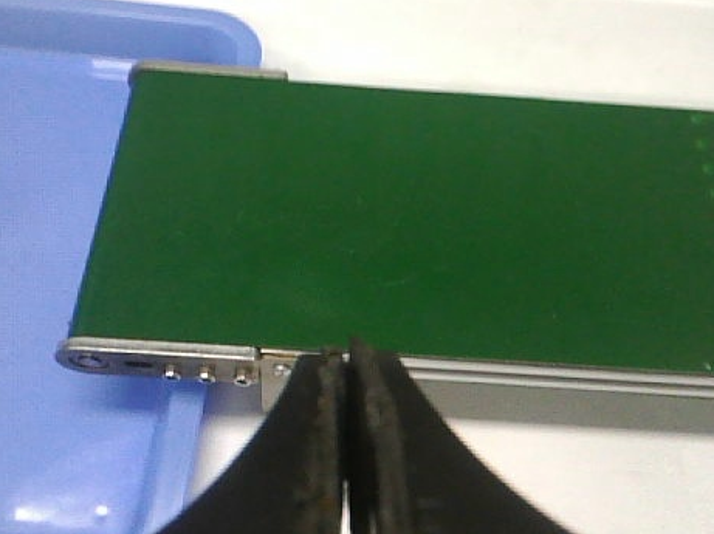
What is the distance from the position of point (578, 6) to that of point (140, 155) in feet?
1.073

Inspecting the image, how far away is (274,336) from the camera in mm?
310

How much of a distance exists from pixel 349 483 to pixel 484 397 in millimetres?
257

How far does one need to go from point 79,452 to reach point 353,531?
27.3 centimetres

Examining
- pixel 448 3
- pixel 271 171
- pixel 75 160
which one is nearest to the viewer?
pixel 271 171

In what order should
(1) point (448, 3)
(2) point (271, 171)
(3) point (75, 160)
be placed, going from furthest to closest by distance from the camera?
(1) point (448, 3) > (3) point (75, 160) > (2) point (271, 171)

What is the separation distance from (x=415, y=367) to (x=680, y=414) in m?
0.140

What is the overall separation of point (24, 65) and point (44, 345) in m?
0.186

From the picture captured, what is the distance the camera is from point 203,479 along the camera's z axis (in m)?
0.341

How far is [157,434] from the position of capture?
0.339 metres

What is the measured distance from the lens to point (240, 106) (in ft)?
1.207

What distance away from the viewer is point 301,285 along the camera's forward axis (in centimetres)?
32.3

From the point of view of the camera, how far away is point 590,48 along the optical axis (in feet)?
1.630

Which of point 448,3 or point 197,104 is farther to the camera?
point 448,3

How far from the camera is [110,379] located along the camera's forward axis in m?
0.360

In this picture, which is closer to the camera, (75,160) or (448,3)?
(75,160)

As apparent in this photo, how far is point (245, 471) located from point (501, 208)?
28.6 cm

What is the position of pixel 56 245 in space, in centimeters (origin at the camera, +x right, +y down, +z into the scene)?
(-15.6, -1.1, 39.4)

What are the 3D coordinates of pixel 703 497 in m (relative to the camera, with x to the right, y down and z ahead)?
(0.158, 0.104, 0.357)

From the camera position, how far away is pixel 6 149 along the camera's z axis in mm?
421

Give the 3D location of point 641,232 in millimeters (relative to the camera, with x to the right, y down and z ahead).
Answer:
(131, -16, 352)

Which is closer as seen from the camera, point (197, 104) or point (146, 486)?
point (146, 486)

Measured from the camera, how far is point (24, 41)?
0.450 m
